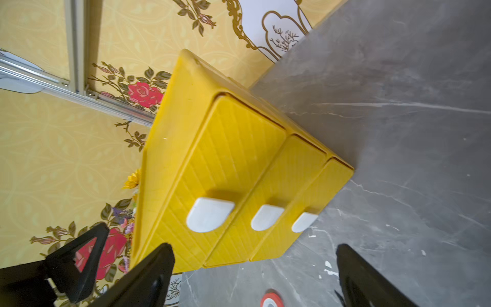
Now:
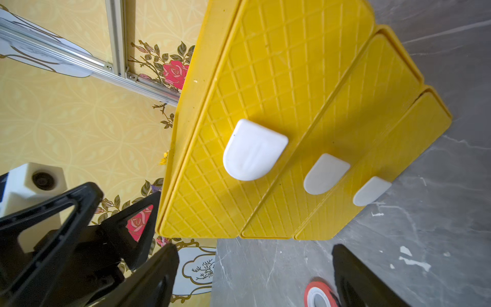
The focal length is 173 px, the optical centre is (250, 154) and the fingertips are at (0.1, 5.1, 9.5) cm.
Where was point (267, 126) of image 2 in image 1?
[218, 197]
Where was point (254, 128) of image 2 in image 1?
[209, 200]
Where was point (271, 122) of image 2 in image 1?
[224, 193]
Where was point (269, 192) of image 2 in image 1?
[225, 232]
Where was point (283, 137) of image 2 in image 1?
[231, 202]
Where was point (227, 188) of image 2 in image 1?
[191, 236]
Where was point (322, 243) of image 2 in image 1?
[274, 260]
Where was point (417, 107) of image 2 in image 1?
[327, 167]
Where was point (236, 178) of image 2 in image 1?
[196, 231]
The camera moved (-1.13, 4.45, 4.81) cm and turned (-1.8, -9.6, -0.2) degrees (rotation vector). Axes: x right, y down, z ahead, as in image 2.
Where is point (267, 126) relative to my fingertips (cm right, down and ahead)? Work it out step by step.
Same point in image 1: (218, 197)
Lens distortion: small, but non-square pixels can throw off triangulation
Depth ≈ 10.8 cm
Right of the camera ≈ 1.0 cm
Down from the camera ≈ -1.6 cm
Offset = (right, down, depth) − fingertips = (1.0, -1.6, 10.8) − (0.1, 5.1, 9.5) = (0.9, -6.7, 1.3) cm
Is that point where the fingertips would close? no
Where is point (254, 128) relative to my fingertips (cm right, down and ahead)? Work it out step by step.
Same point in image 1: (209, 200)
Lens distortion: small, but non-square pixels can throw off triangulation
Depth ≈ 9.6 cm
Right of the camera = (x − centre x) × depth / focal length = (254 − 250) × 9.6 / 173 = 0.2 cm
Down from the camera = (y − centre y) × depth / focal length = (128 − 154) × 9.6 / 173 = -1.4 cm
Offset = (right, down, depth) − fingertips = (0.2, -1.4, 9.6) − (0.1, 5.1, 9.5) = (0.1, -6.5, 0.1) cm
Is that point where the fingertips would close? no
